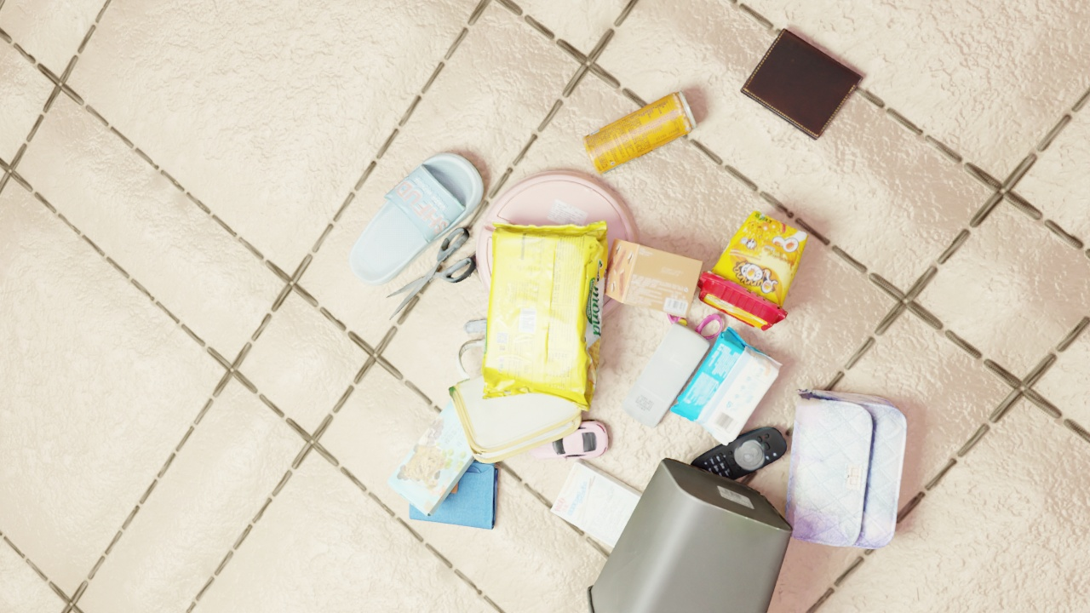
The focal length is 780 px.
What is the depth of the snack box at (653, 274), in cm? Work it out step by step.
Endpoints: (608, 267), (695, 290)
True size ≈ 11.8 cm
Apparent size = √((695 - 608)² + (290 - 267)²) = 90 px
Distance from the camera = focal length × true size / apparent size = 780 × 11.8 / 90 = 102.3 cm
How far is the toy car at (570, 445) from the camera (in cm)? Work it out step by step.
Endpoints: (529, 451), (606, 450)
True size ≈ 10.9 cm
Apparent size = √((606 - 529)² + (451 - 450)²) = 77 px
Distance from the camera = focal length × true size / apparent size = 780 × 10.9 / 77 = 110.4 cm
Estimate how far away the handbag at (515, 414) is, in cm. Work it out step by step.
Endpoints: (456, 412), (582, 412)
True size ≈ 17.6 cm
Apparent size = 582 - 456 = 126 px
Distance from the camera = focal length × true size / apparent size = 780 × 17.6 / 126 = 109.0 cm
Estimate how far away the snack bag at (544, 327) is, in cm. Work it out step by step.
Endpoints: (599, 221), (583, 410)
True size ≈ 24.9 cm
Apparent size = √((599 - 583)² + (410 - 221)²) = 190 px
Distance from the camera = focal length × true size / apparent size = 780 × 24.9 / 190 = 102.2 cm
